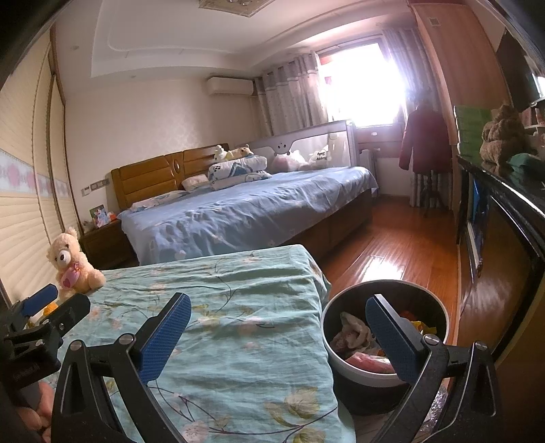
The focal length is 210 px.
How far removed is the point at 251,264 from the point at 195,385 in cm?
29.9

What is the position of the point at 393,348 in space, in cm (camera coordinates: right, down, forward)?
(5.2, 5.1, 7.3)

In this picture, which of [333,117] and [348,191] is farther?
[333,117]

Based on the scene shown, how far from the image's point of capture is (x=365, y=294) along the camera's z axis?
346 mm

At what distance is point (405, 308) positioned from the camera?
31.2cm

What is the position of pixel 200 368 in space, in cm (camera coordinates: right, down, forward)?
(-9.7, 17.0, 21.3)

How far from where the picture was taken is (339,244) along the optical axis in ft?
5.037

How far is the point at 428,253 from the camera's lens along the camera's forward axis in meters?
1.148

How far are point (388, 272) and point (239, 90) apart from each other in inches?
128.59

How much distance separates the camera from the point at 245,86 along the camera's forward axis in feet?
9.199

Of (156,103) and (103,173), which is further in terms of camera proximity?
(156,103)

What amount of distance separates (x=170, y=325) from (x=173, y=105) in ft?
10.286

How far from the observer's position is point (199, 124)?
258.2 centimetres

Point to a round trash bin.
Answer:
(385, 371)

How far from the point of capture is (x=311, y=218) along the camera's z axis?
107.7 centimetres

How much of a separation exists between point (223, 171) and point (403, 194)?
206.5 cm

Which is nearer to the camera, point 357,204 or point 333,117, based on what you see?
point 357,204

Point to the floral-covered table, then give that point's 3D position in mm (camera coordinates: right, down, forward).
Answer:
(238, 324), at (-54, 130, 281)

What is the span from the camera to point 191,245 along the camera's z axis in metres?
0.659
